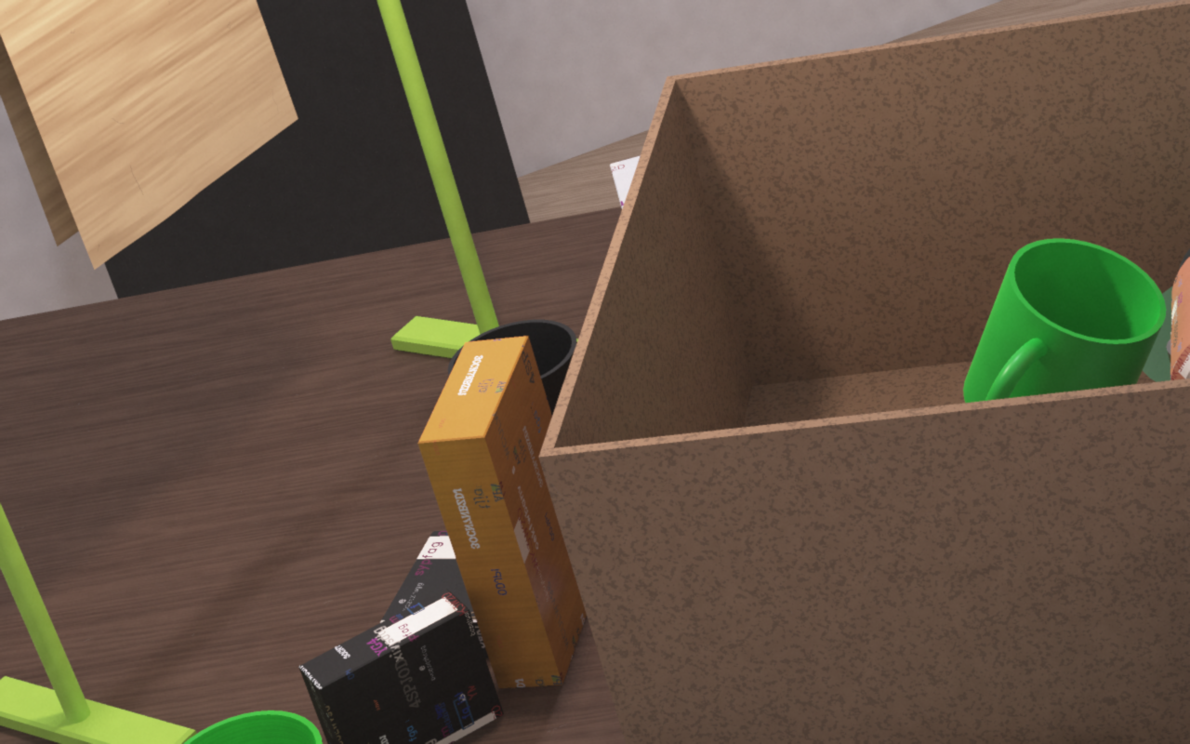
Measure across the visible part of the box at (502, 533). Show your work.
Actual span ≈ 19.2 cm
Endpoints: (470, 342), (529, 686)
Span in pixels = √((529 - 470)² + (686 - 342)²) = 349 px
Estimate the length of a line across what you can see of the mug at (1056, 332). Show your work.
Actual span ≈ 7.9 cm
Endpoints: (992, 308), (1142, 366)
Span in pixels = √((1142 - 992)² + (366 - 308)²) = 161 px
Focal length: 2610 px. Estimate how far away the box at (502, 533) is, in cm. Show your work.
Distance from the camera = focal length · actual span / span in pixels = 2610 · 19.2 / 349 = 143.6 cm
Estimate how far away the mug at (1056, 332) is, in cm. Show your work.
Distance from the camera = focal length · actual span / span in pixels = 2610 · 7.9 / 161 = 128.1 cm
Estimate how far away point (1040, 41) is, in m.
1.490
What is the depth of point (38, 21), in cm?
140.6
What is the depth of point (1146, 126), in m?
1.507
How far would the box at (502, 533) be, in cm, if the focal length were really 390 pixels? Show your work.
Distance from the camera = focal length · actual span / span in pixels = 390 · 19.2 / 349 = 21.5 cm
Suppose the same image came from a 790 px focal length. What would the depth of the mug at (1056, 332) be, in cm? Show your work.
Distance from the camera = focal length · actual span / span in pixels = 790 · 7.9 / 161 = 38.8 cm
